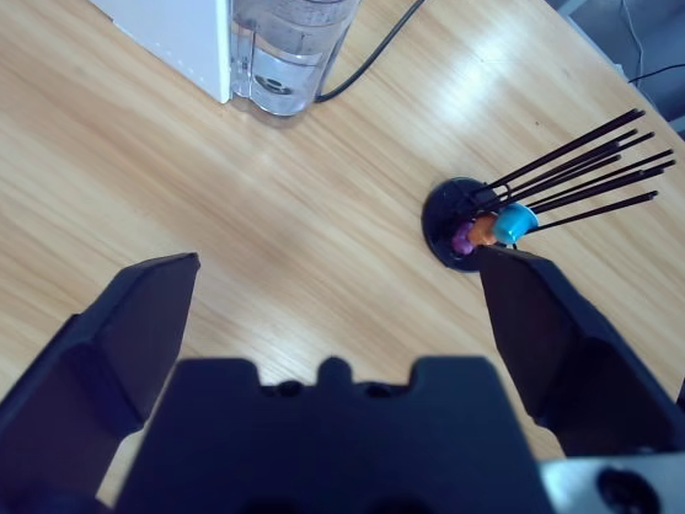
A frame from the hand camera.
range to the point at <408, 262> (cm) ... 40.1
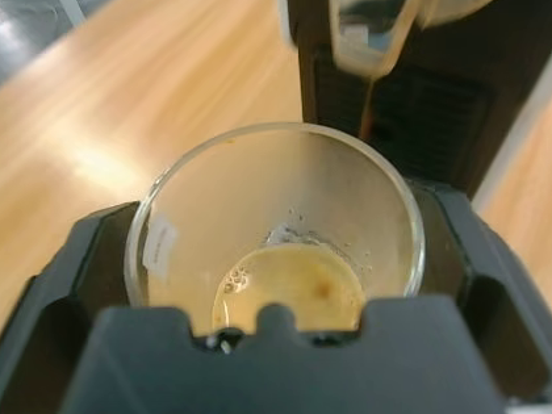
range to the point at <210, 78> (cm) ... 34.2
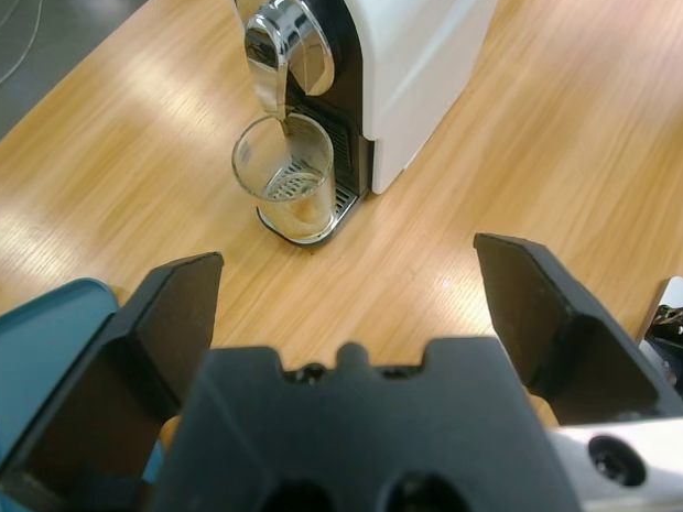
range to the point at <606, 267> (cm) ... 31.1
